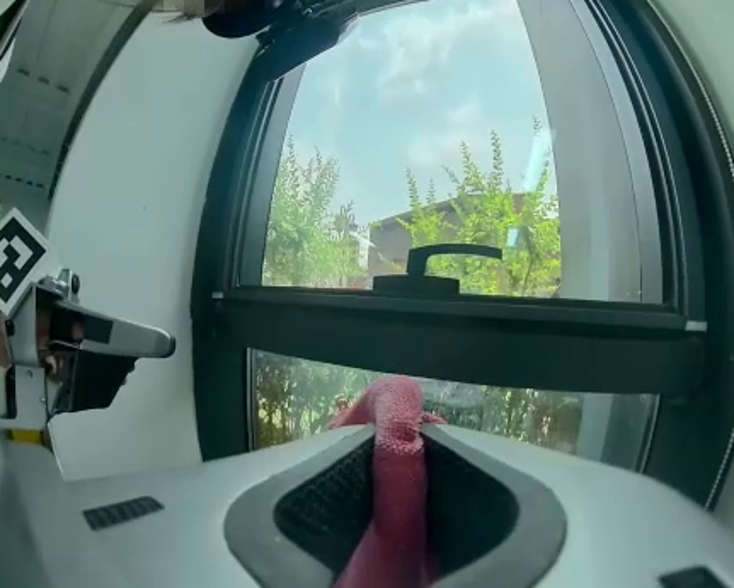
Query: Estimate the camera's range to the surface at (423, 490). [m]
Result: That's 0.080 m.
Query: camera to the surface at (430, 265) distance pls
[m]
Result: About 0.334 m.
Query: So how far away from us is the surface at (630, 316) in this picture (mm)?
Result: Somewhere near 190 mm.
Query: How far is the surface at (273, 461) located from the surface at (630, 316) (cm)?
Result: Approximately 33.2 cm.
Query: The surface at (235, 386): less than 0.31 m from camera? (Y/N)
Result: N
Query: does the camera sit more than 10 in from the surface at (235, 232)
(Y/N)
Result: Y
